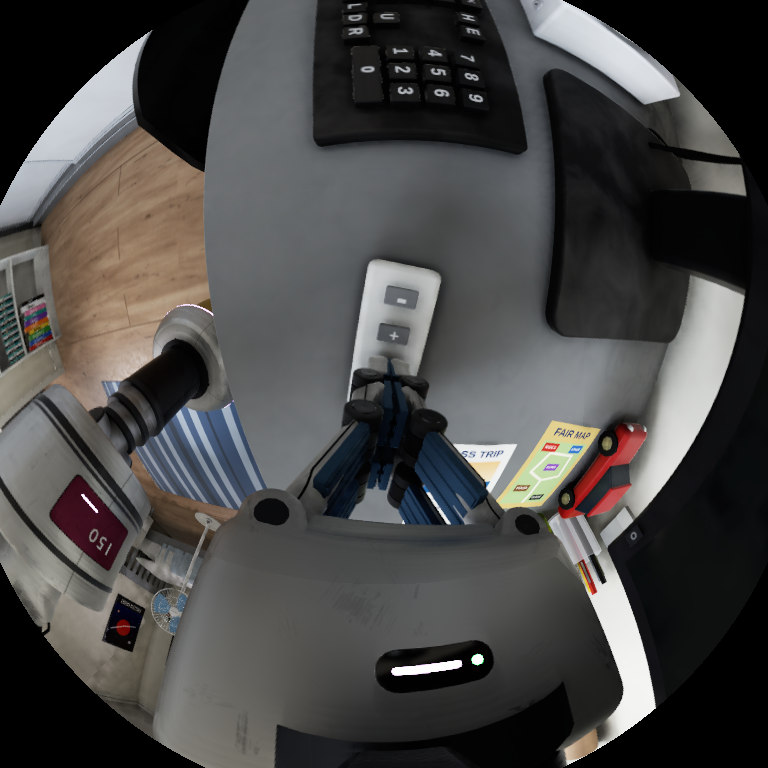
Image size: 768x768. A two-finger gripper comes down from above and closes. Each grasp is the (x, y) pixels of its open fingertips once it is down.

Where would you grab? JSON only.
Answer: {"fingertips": [[389, 44], [393, 7]]}

